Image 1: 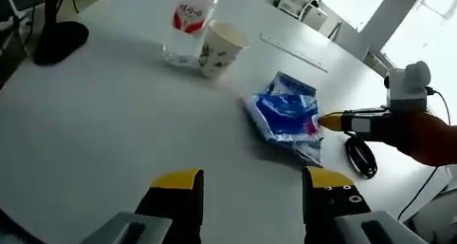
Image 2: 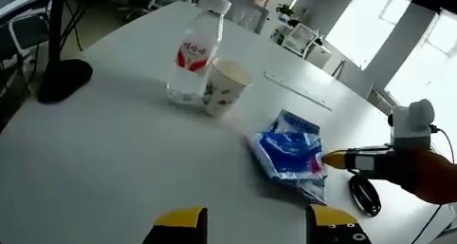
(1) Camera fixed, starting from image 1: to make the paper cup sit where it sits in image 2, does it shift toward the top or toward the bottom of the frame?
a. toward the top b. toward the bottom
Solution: b.
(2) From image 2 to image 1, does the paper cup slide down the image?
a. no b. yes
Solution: a.
